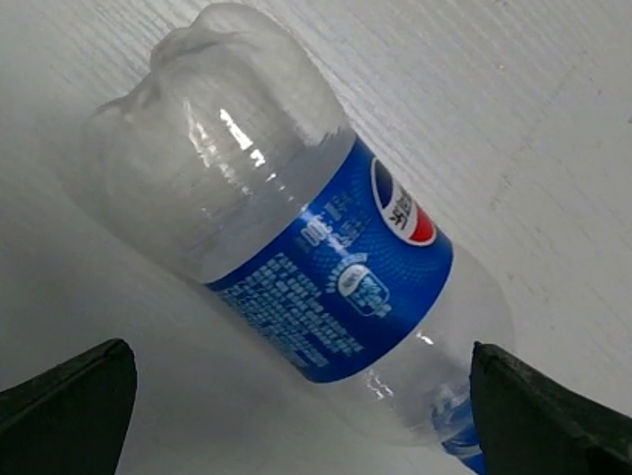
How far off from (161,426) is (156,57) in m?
0.115

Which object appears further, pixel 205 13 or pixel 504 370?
pixel 205 13

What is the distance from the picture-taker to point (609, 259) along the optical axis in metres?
0.231

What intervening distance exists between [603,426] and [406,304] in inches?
2.64

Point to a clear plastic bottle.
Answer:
(302, 244)

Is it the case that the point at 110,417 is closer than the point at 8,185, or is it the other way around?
the point at 110,417

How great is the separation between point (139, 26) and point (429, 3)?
0.091 metres

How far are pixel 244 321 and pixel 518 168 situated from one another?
0.110m

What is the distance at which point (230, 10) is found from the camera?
0.594ft

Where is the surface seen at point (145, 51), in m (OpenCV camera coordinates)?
(-0.049, -0.054, 0.180)

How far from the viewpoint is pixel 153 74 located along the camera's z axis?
0.171 meters

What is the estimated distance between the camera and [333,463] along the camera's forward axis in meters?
0.213

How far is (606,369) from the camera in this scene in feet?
0.781

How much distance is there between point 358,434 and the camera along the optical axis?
214mm

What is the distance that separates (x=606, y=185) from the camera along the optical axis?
22.6cm

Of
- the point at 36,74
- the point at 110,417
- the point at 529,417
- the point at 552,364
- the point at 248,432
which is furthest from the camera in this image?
the point at 552,364

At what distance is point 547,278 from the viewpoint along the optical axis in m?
0.225

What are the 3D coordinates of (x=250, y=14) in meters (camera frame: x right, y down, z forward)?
(-0.019, -0.064, 0.182)
